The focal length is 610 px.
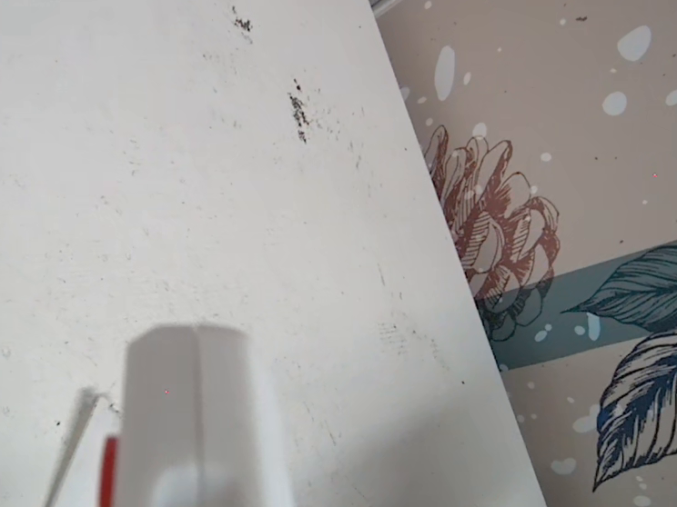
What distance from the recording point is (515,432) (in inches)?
30.17

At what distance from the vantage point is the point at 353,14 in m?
0.794

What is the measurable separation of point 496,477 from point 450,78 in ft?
1.543

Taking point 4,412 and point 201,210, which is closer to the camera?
point 4,412

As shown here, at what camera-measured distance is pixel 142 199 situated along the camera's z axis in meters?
0.362

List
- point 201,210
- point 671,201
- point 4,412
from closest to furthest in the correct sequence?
point 4,412, point 201,210, point 671,201

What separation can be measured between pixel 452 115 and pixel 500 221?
0.144m

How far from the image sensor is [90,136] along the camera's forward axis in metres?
0.340

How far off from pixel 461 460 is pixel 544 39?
0.480m

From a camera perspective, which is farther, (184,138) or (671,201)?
(671,201)

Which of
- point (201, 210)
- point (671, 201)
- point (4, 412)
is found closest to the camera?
point (4, 412)

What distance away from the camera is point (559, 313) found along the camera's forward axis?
821mm

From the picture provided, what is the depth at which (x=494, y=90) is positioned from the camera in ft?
2.790

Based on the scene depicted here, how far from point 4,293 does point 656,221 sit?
70.2 centimetres

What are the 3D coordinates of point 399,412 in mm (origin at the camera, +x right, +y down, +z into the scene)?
(44, 125, 552)

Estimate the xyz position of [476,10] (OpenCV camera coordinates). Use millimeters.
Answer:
(162, -292, 860)

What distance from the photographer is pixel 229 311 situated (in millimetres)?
400

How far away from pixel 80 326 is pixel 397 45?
72.5 cm

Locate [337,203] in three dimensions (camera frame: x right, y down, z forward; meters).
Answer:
(-0.007, -0.043, 0.583)

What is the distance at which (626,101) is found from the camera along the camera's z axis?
0.784 m

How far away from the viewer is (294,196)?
0.523 meters

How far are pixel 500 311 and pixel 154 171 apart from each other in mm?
575

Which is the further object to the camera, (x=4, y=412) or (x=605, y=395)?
(x=605, y=395)
